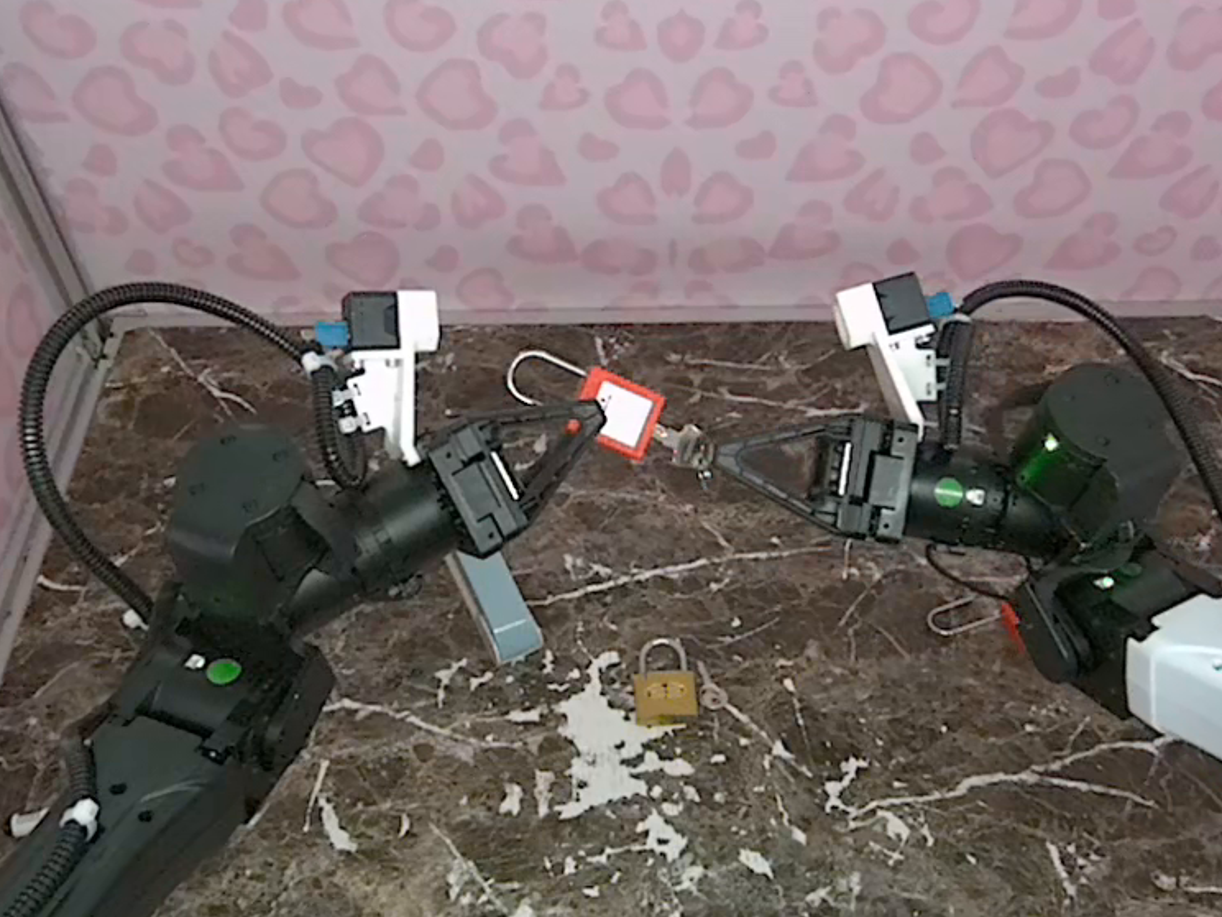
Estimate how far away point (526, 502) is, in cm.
63.6
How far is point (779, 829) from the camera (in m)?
0.902
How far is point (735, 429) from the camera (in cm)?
114.0
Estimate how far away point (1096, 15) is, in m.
1.022
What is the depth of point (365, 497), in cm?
62.0
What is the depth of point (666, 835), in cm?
89.8
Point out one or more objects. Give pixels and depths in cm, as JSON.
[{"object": "brass padlock", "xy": [661, 697], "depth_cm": 95.2}]
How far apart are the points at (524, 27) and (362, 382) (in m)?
0.499
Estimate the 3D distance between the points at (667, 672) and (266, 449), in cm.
50.0
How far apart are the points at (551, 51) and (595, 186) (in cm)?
14.6
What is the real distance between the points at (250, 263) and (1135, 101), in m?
0.846
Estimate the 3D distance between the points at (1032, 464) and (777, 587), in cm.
42.2
